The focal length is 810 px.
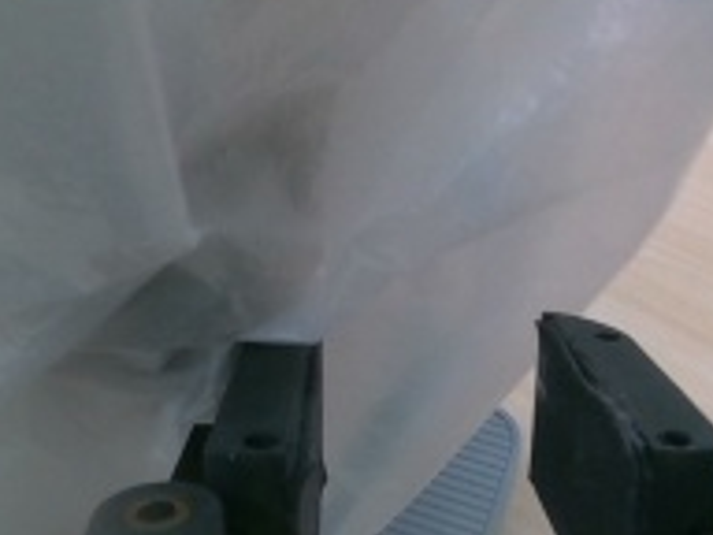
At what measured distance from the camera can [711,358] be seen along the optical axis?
26.3cm

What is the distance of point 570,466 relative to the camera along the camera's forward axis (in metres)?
0.093

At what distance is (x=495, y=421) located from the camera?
24.1 cm

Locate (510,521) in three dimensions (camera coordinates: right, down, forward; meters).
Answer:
(0.043, 0.071, 0.220)

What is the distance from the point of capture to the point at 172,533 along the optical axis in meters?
0.068

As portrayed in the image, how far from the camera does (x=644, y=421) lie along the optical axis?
0.079 m

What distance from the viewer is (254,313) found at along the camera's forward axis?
0.127 meters

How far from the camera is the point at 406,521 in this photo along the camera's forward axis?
216 millimetres

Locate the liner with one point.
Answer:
(35, 124)

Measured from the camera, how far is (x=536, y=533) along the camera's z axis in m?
0.217
